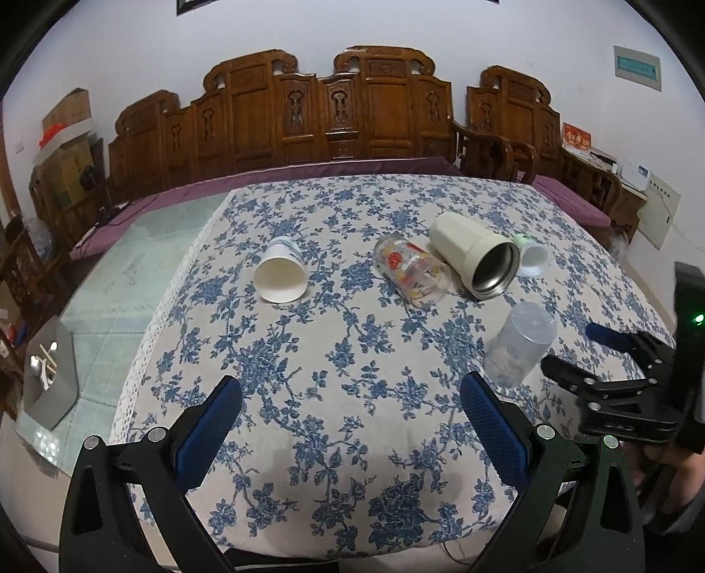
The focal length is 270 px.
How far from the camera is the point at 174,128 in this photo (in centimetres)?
105.4

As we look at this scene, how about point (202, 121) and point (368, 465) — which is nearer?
point (368, 465)

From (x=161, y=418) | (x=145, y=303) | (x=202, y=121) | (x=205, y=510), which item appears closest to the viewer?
(x=205, y=510)

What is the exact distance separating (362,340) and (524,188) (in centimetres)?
80.5

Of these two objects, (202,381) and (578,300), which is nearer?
(202,381)

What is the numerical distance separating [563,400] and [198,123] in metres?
1.747

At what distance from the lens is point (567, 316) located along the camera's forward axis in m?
0.320

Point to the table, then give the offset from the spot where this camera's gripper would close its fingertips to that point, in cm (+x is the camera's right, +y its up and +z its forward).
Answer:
(309, 353), offset (-4.8, -2.6, 16.9)

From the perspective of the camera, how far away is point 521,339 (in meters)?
0.210

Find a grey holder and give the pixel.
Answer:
(49, 375)

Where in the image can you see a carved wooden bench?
(331, 115)

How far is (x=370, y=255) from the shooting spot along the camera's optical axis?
0.430 m

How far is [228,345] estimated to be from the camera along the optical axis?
0.307 metres

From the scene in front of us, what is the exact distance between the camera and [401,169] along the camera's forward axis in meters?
1.095

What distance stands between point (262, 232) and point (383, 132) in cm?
104.7

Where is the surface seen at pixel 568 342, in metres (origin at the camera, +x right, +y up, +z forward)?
(0.302, -0.059, 0.287)

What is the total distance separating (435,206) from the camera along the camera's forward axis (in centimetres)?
57.0

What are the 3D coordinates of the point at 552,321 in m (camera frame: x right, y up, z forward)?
(0.201, -0.022, 0.218)

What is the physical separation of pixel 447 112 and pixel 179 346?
5.009ft

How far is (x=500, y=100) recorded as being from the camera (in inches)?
41.54
